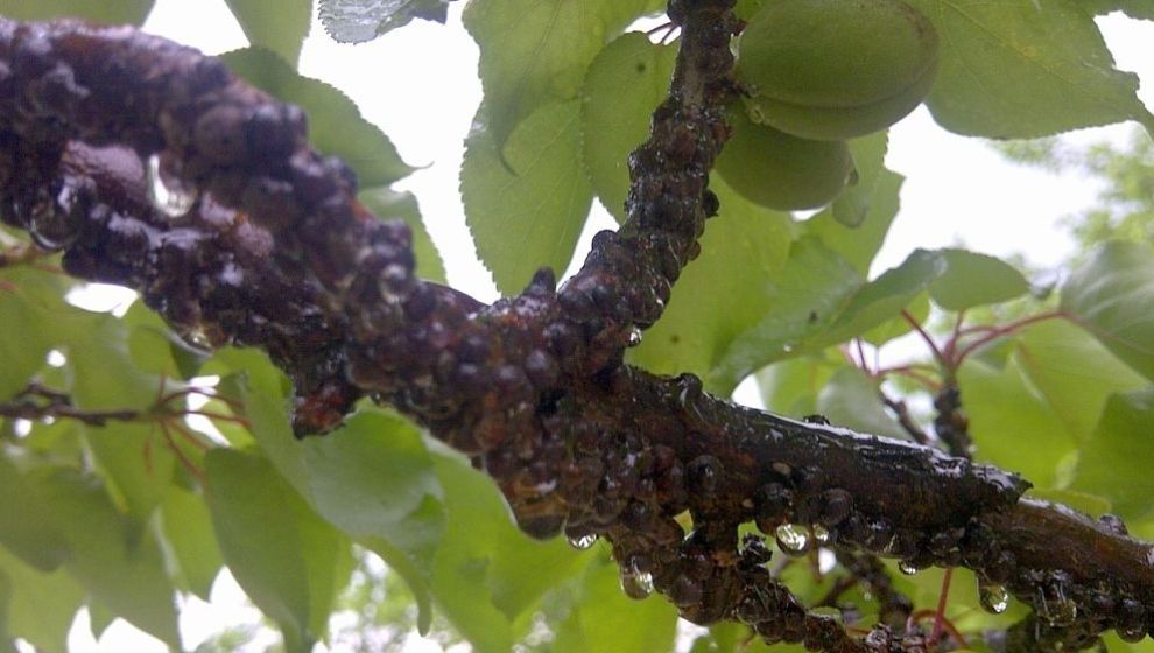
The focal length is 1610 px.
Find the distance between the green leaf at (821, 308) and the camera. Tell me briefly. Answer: I'd estimate 11.2 inches.
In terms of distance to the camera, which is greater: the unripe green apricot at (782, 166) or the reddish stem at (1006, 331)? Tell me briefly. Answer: The reddish stem lies farther out.
